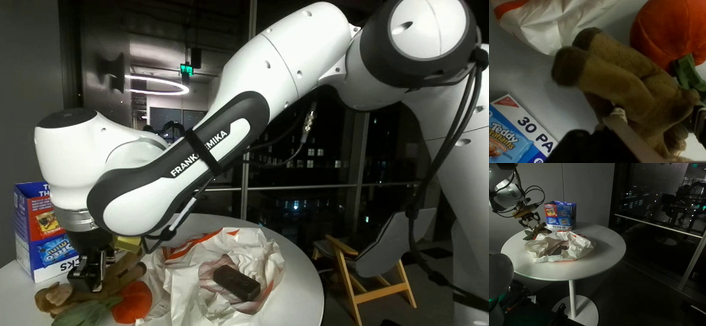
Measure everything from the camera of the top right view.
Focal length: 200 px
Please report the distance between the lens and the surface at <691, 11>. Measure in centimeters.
Around 14.9 centimeters.
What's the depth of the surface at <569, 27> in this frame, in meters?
Around 0.231 meters.
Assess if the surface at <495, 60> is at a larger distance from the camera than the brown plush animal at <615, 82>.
Yes.
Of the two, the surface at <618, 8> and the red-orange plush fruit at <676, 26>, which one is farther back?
The surface at <618, 8>.
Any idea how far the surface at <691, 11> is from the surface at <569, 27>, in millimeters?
Around 129 millimeters.
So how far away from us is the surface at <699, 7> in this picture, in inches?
Around 5.9 inches.
